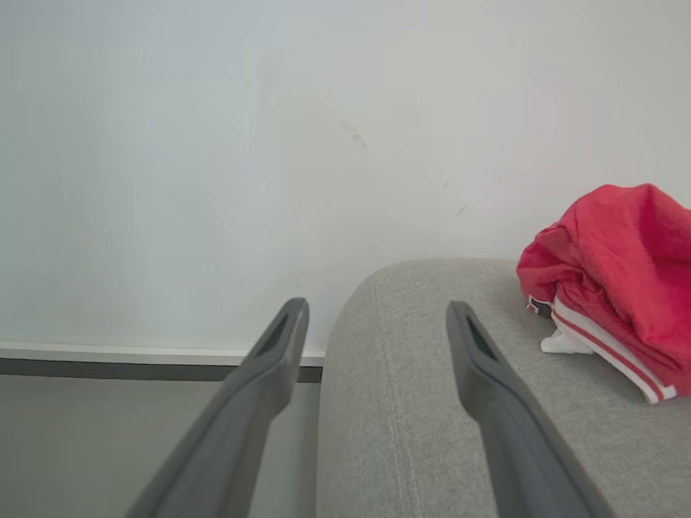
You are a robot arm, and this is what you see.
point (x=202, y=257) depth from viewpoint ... 20.4 in.
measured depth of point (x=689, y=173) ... 18.6 in.
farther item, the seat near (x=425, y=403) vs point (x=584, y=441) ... The seat near (x=425, y=403).
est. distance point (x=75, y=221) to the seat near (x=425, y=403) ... 19.9 in.
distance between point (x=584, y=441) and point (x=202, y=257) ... 19.4 in.
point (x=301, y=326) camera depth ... 4.0 in.
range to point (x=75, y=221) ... 19.2 in.
